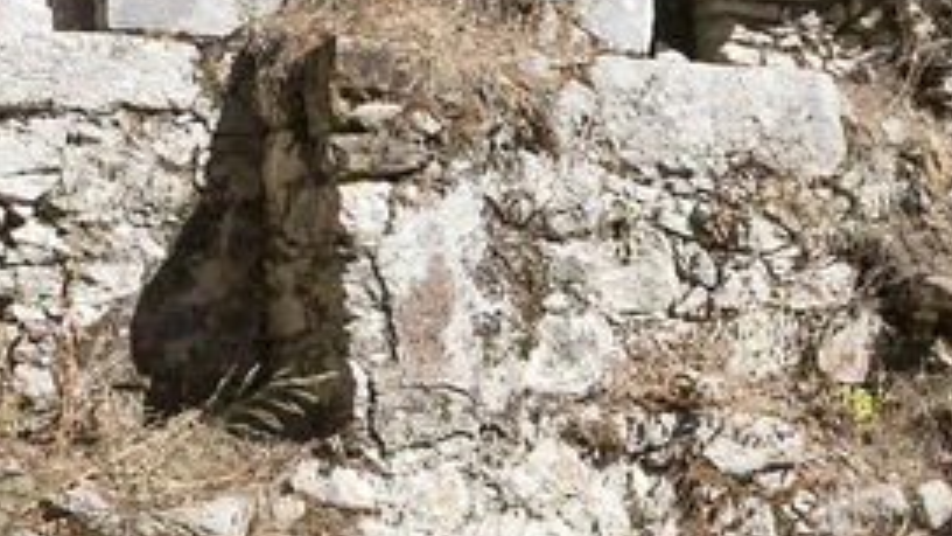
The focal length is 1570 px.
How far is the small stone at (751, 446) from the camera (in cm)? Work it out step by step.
Edge pixels: (700, 447), (804, 447)
True span ≈ 32.5 cm
Apparent span = 804 − 700 = 104 px
Distance from the camera = focal length × true span / apparent span = 1570 × 32.5 / 104 = 490.6 cm
